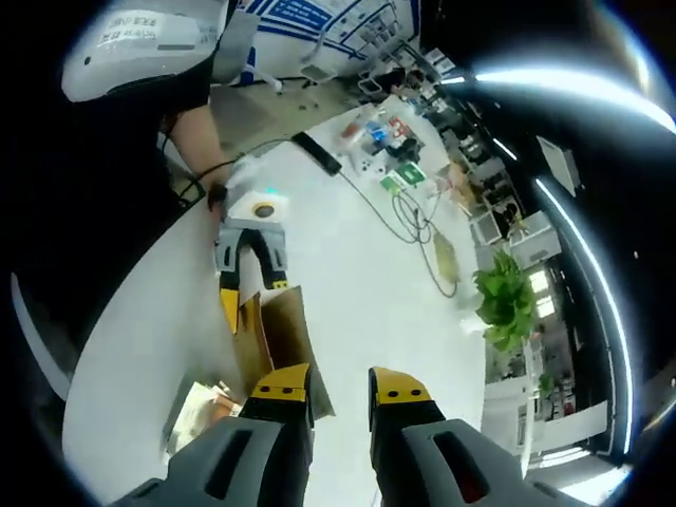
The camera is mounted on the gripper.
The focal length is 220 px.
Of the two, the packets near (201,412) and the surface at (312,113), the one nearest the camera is the packets near (201,412).
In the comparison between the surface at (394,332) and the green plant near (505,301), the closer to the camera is the surface at (394,332).
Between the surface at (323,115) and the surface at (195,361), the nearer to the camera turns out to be the surface at (195,361).
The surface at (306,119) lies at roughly 212 cm from the camera.
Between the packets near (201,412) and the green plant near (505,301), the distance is 80 cm.
